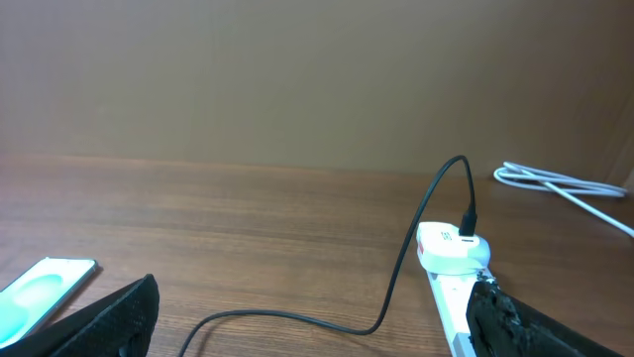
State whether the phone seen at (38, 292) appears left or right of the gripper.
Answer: left
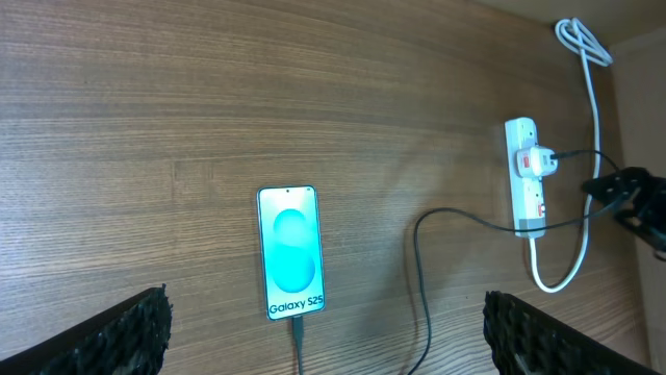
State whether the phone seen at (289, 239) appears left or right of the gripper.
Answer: left
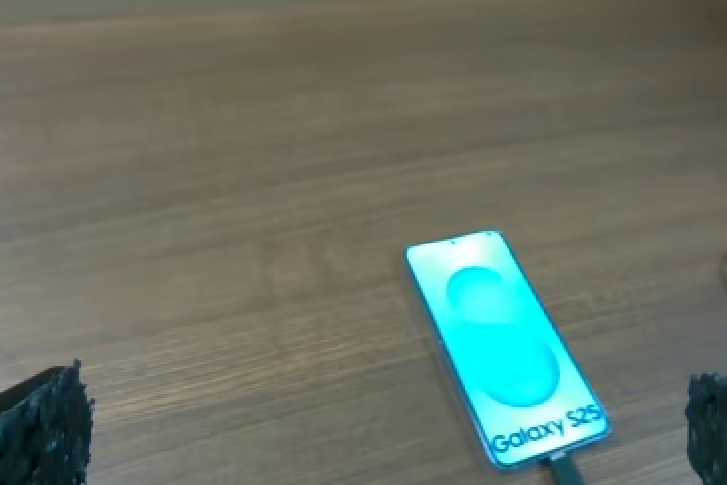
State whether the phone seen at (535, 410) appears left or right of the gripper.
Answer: right
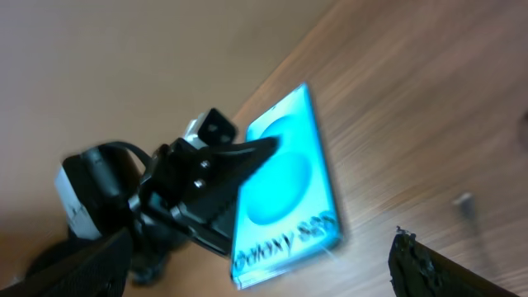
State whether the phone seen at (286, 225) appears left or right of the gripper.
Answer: right
